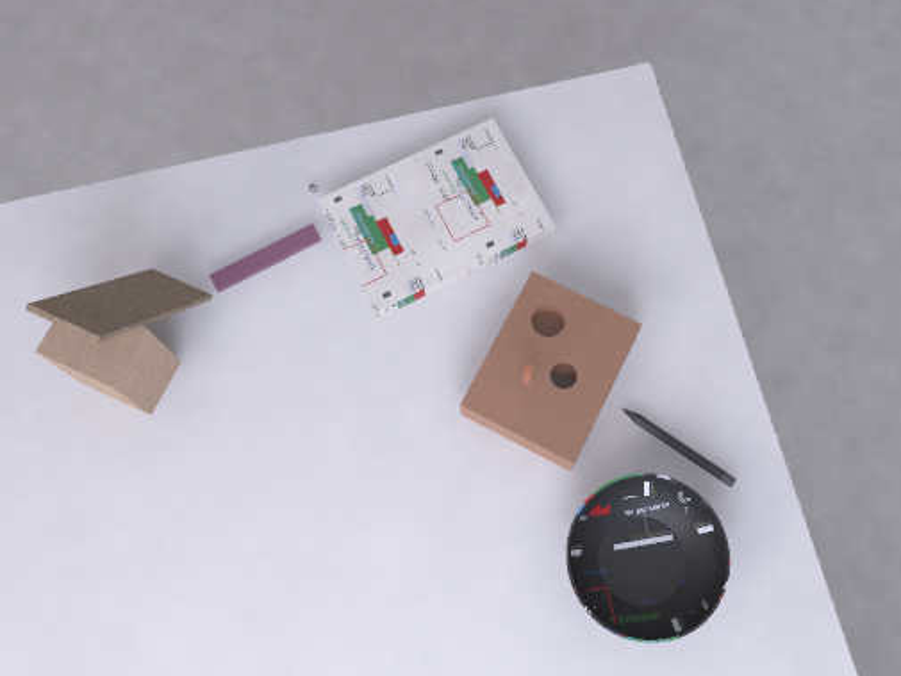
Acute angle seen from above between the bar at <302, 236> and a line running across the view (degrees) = 29
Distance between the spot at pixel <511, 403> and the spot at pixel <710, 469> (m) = 0.215
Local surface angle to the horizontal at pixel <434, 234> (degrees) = 0
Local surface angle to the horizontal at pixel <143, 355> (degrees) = 89
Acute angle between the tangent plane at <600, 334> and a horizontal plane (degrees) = 0
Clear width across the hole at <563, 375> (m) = 0.027
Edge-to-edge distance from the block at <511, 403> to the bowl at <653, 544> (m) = 0.033
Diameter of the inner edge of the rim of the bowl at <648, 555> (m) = 0.151
